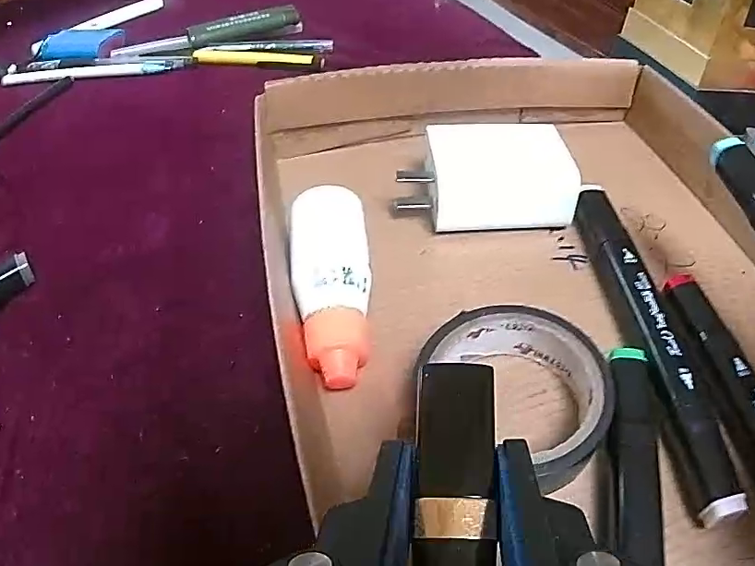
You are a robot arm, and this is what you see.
If you scatter-plot the objects' pixel coordinates on matplotlib's default y-up axes without inverting them, which of the white adapter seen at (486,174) or the black tube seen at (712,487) is plotted higher? the black tube
Suppose someone rolled the white adapter directly at the black tube. Would it head toward the right or left of the photo? right
If the camera were centred on the white adapter and should pan to centre the black tube, which pan direction would be an error, right or left? left
In a depth map where nearer surfaces are rendered brighter, which of the black tube or the white adapter would appear brighter? the black tube
Reading the picture as a north-up map, is the black tube further south than the white adapter? yes
